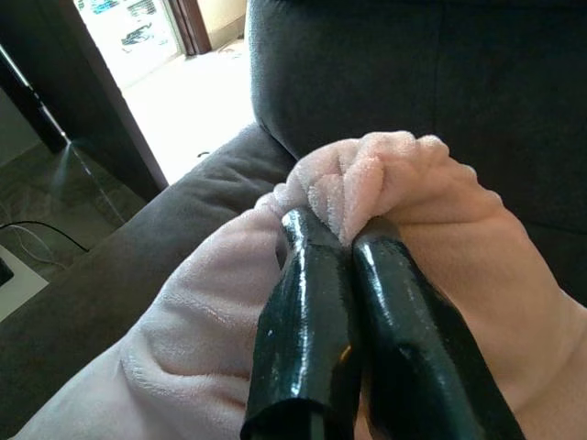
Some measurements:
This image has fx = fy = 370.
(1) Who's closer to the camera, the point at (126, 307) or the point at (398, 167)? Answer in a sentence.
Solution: The point at (398, 167) is nearer.
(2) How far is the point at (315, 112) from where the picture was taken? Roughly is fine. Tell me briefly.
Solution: Depth: 18 in.
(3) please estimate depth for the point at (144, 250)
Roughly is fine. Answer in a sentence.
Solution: Its depth is about 16 in.
